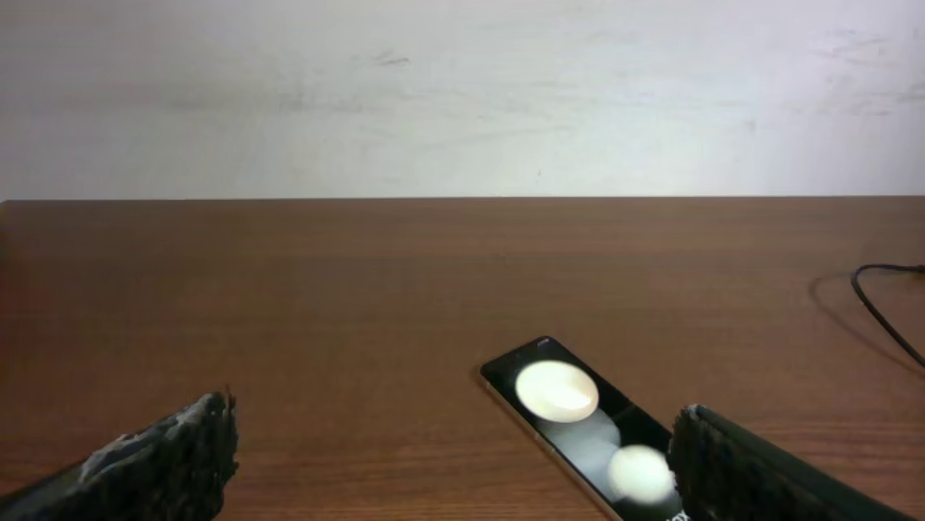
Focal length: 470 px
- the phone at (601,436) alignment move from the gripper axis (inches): 3.5 right, 6.3 down
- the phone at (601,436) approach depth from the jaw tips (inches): 5.9
